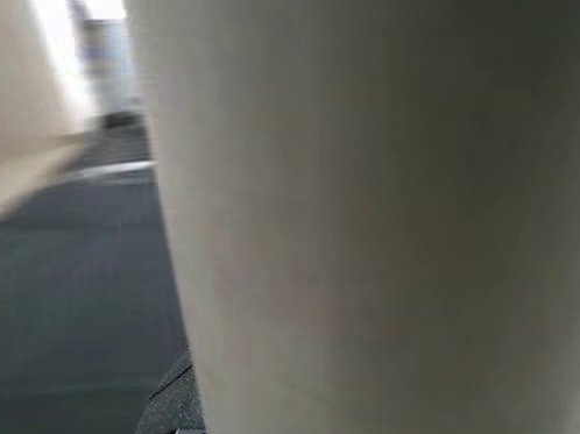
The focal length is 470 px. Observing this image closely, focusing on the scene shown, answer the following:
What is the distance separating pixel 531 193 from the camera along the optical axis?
3.9cm

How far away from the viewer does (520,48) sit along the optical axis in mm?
35

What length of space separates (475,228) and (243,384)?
3.1 centimetres

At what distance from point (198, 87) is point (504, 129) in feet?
0.085

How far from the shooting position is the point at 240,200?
0.144ft

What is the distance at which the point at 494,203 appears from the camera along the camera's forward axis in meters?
0.039

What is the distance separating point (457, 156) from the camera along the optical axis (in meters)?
0.038

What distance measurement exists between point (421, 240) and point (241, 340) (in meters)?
0.023

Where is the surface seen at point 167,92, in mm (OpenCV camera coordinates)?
(-11, -11, 44)

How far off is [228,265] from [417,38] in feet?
0.089

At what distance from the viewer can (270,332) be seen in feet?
0.160

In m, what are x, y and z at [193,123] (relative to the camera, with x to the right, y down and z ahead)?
(-0.009, -0.008, 0.043)

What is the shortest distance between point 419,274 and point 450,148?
0.012m

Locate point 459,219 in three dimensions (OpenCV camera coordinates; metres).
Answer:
(0.015, 0.000, 0.040)

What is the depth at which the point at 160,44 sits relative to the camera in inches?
1.66

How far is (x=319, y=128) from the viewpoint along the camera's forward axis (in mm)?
39

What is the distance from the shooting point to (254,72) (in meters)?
0.039
